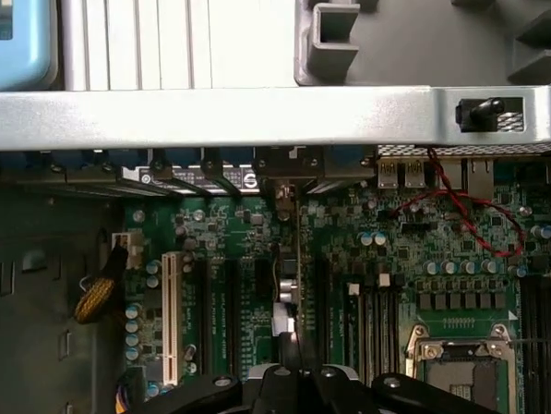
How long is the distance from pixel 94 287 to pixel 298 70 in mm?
202

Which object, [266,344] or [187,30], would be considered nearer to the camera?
[266,344]

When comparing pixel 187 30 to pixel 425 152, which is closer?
pixel 425 152

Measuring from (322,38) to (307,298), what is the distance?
0.18m

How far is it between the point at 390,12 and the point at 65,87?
0.827ft

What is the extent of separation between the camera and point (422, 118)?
0.10 metres

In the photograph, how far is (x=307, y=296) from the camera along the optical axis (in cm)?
25.2

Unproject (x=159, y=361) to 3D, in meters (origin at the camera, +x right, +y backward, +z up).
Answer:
(-0.079, -0.245, -0.106)

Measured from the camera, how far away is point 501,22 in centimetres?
27.4

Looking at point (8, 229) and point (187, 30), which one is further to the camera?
point (187, 30)

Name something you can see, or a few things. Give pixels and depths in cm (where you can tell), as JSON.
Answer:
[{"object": "red wire", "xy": [463, 213]}, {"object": "case", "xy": [252, 120], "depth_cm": 10.3}, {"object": "gpu", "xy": [293, 287], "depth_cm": 18.2}]

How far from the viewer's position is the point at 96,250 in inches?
8.91

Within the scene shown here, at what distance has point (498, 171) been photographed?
0.25 meters

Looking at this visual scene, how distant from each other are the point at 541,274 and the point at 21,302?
31.3 centimetres

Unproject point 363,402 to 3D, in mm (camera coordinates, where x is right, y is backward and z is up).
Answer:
(21, -87, -47)

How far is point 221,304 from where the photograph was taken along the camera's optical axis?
251 mm

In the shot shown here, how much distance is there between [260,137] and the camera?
0.10m

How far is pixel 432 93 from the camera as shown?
0.10m
